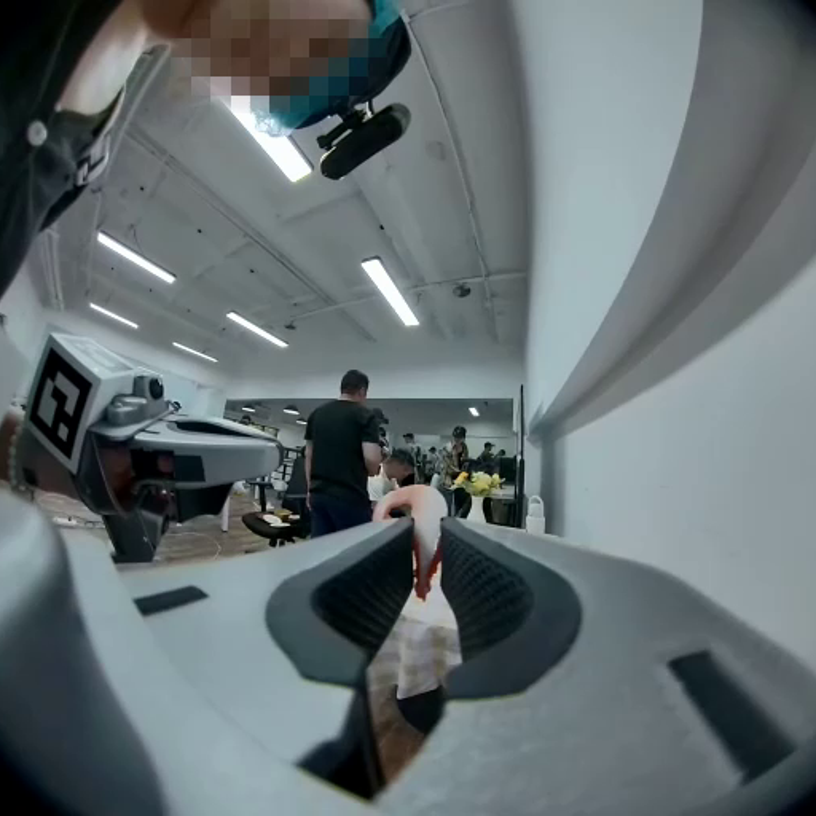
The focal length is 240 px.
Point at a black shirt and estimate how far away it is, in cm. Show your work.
Location: (343, 453)
Edge pixels: (332, 494), (347, 401)
Apparent span = sqrt((347 - 332)**2 + (494 - 401)**2) = 94 px
Actual span ~ 55.3 cm
Distance = focal length * actual span / apparent span = 240 * 55.3 / 94 = 141.2 cm
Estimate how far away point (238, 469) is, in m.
0.142
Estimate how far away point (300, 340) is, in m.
5.221
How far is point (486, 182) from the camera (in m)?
1.407
